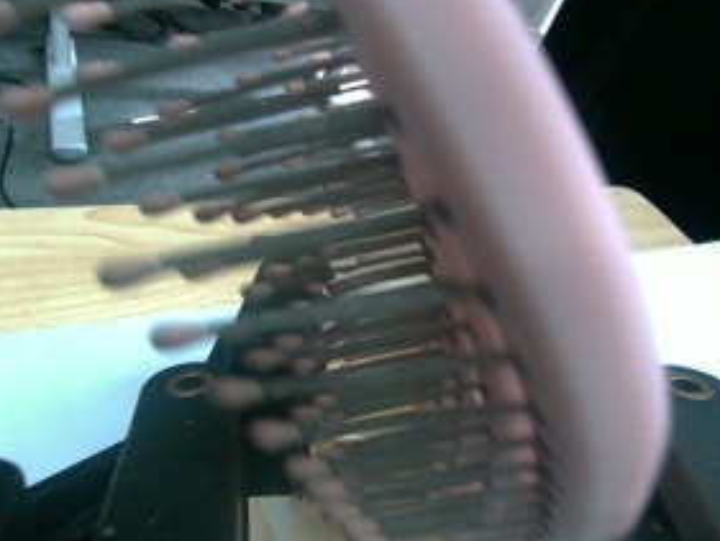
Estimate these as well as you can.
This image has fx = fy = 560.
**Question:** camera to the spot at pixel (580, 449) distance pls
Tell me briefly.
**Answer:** The spot at pixel (580, 449) appears at a camera distance of 5.7 cm.

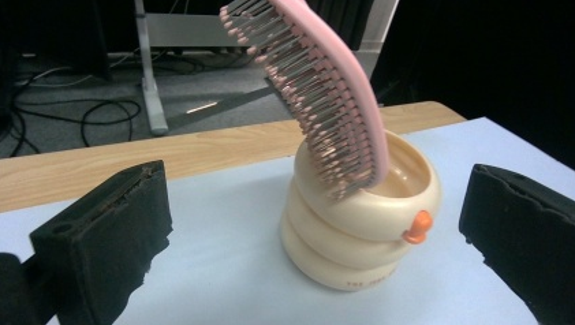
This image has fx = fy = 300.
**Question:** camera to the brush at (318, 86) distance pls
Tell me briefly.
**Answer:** The brush at (318, 86) appears at a camera distance of 11.2 cm.

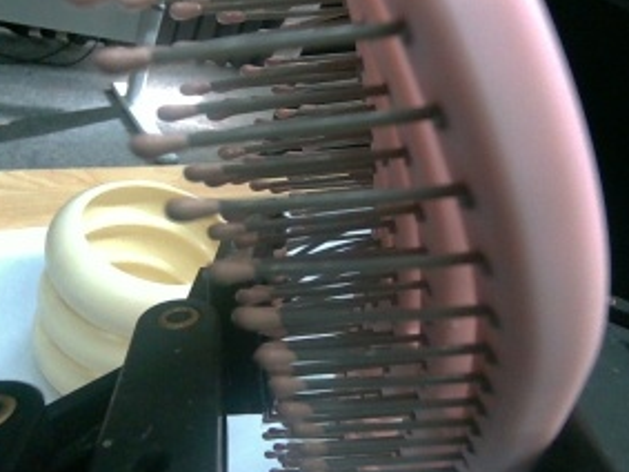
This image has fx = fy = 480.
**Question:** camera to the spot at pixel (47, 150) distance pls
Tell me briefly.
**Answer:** The spot at pixel (47, 150) appears at a camera distance of 138.9 cm.

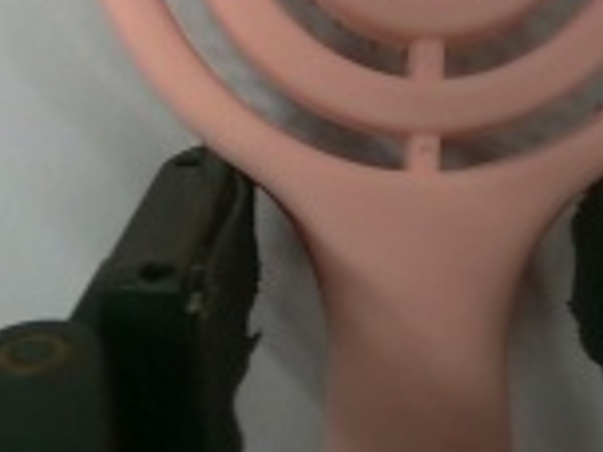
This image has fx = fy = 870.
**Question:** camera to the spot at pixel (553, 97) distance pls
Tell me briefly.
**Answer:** The spot at pixel (553, 97) appears at a camera distance of 8.3 cm.

